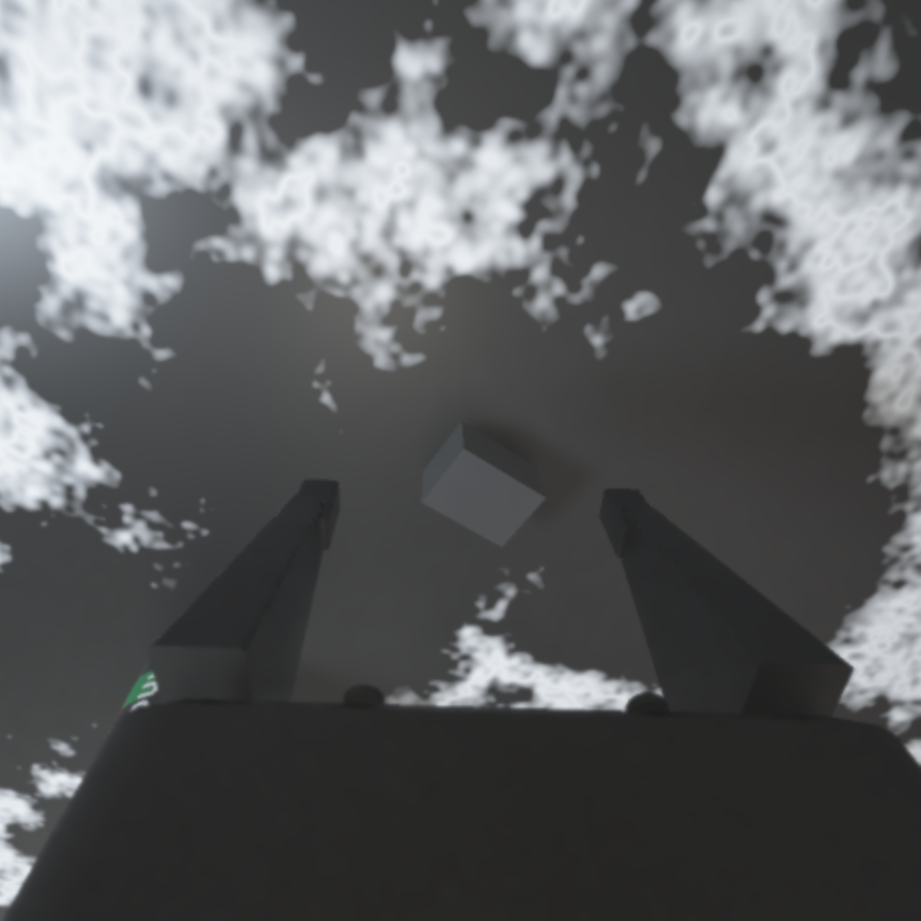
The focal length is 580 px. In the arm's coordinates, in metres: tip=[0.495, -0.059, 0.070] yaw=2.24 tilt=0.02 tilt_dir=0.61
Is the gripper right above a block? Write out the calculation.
Block: pixel (481, 485)
Spot straight below the gripper: (460, 378)
Gap right in the picture ≈ 0.009 m
Gap up in the picture ≈ -0.031 m
Picture right, in the arm's axes = (cos(yaw), sin(yaw)) = (cos(2.24), sin(2.24)) = (-0.620, 0.784)
Picture up, in the arm's axes = (-sin(yaw), cos(yaw)) = (-0.784, -0.620)
Move = gap right × picture right + gap up × picture up = 0.009 × (-0.620, 0.784) + (-0.031) × (-0.784, -0.620) = (0.019, 0.026) m
New position = tip + move = (0.495, -0.059) + (0.019, 0.026) = (0.514, -0.033) m
Distance to move = √(0.019² + 0.026²) = 0.032 m
Lined up (within 0.02 m)? 0.032 ≥ 0.02, so no
